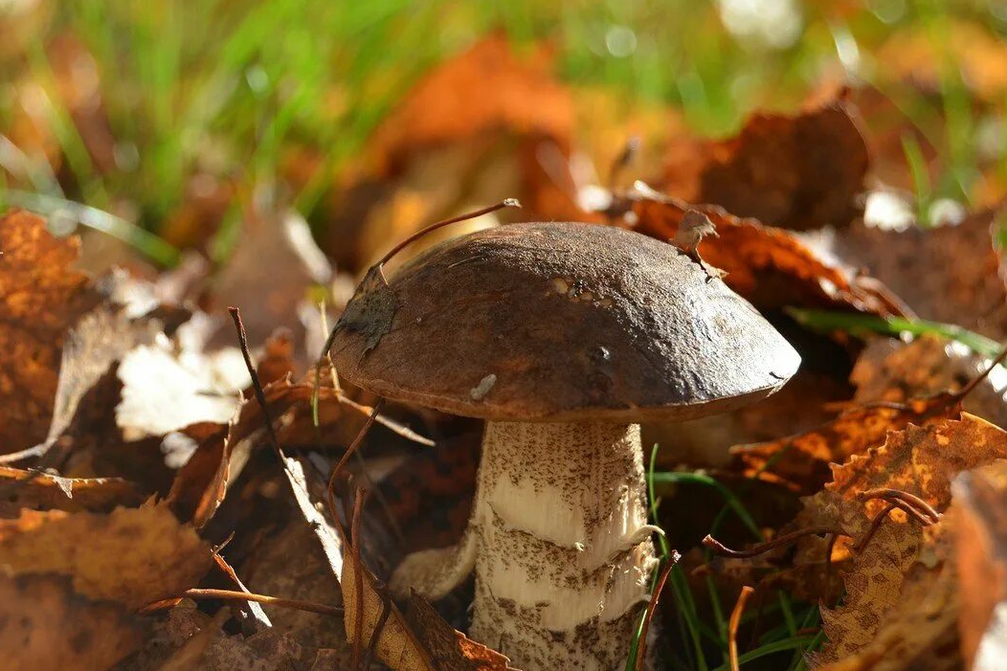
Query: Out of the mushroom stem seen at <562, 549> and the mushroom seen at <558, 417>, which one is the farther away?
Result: the mushroom stem
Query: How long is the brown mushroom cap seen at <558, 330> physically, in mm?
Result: 73 millimetres
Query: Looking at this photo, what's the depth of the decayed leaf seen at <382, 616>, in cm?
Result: 24.2 centimetres
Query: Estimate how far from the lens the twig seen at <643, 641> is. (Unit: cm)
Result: 24.4 centimetres
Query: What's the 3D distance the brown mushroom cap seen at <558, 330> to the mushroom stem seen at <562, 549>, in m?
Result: 0.048 metres
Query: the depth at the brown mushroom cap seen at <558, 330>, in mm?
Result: 218 millimetres
